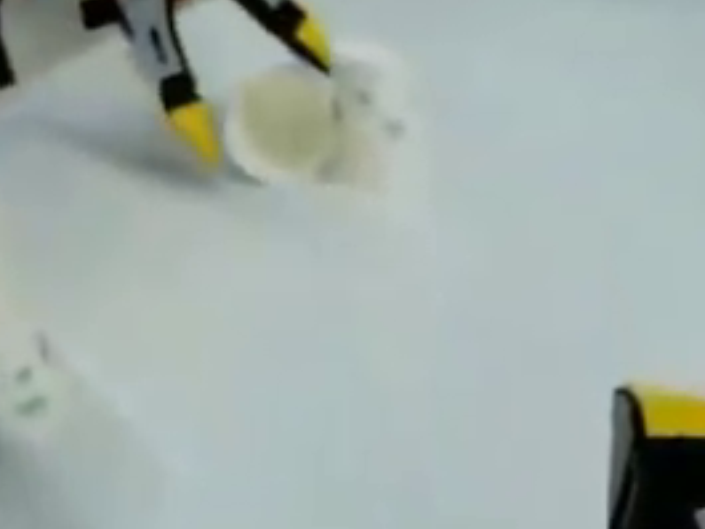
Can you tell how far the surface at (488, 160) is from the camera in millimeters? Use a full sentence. Looking through the camera, the surface at (488, 160) is about 377 mm away.
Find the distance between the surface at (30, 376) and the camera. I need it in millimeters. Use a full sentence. The surface at (30, 376) lies at roughly 204 mm from the camera.
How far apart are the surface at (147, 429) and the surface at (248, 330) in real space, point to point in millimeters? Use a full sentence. In the real scene, the surface at (147, 429) and the surface at (248, 330) are separated by 71 mm, point to point.
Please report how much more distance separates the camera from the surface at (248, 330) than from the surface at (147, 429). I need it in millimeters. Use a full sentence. The front-to-back separation from the surface at (147, 429) back to the surface at (248, 330) is 46 mm.
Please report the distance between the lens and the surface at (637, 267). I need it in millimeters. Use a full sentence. Seen from the camera, the surface at (637, 267) lies at a depth of 280 mm.
